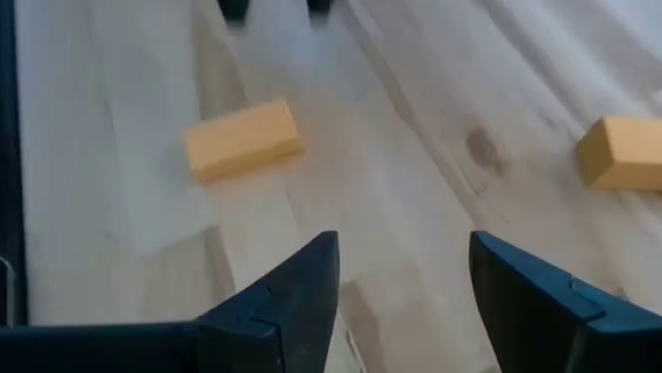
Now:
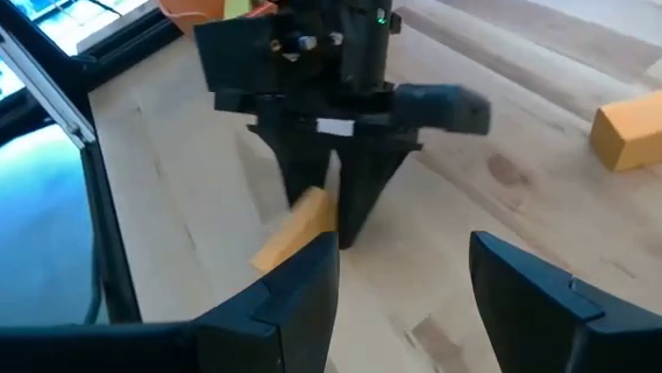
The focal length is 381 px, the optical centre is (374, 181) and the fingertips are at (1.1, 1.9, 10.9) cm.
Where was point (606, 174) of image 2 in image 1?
[580, 186]
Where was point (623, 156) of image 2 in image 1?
[604, 175]
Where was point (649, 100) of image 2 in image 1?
[650, 127]
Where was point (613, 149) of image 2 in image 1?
[598, 165]
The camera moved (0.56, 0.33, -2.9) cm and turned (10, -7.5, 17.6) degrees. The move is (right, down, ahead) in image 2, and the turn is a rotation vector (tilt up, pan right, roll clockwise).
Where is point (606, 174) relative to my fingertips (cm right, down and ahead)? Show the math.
In image 1: (580, 186)
Lens distortion: small
Corrected for the turn = (580, 186) rotated by (-10, 7.5, -17.6) degrees = (651, 179)
Shift in x = 651 − 606 = 45 px
Pixels from centre = 651 − 374 = 277 px
Depth = (focal length × move right − pixels from centre × move ahead) / shift = (381 × 0.56 − 277 × (-2.9)) / 45 = (213.36 − (-803.3)) / 45 = 1016.66 / 45 = 22.6 cm
Right of the camera = (x − centre x) × depth / focal length = (606 − 374) × 22.6 / 381 = 13.8 cm
Down from the camera = (y − centre y) × depth / focal length = (174 − 181) × 22.6 / 381 = -0.4 cm
From the fingertips = (right, down, depth) − fingertips = (13.8, -0.4, 22.6) − (1.1, 1.9, 10.9) = (12.7, -2.3, 11.7) cm
If I closed now, would that point be between the fingertips? no
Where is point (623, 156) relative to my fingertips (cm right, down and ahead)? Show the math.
In image 1: (604, 175)
Lens distortion: small
Corrected for the turn = (604, 175) rotated by (-10, 7.5, -17.6) degrees = (673, 159)
Shift in x = 673 − 623 = 50 px
Pixels from centre = 673 − 374 = 299 px
Depth = (focal length × move right − pixels from centre × move ahead) / shift = (381 × 0.56 − 299 × (-2.9)) / 50 = (213.36 − (-867.1)) / 50 = 1080.46 / 50 = 21.6 cm
Right of the camera = (x − centre x) × depth / focal length = (623 − 374) × 21.6 / 381 = 14.1 cm
Down from the camera = (y − centre y) × depth / focal length = (156 − 181) × 21.6 / 381 = -1.4 cm
From the fingertips = (right, down, depth) − fingertips = (14.1, -1.4, 21.6) − (1.1, 1.9, 10.9) = (13.0, -3.3, 10.7) cm
If I closed now, would that point be between the fingertips? no
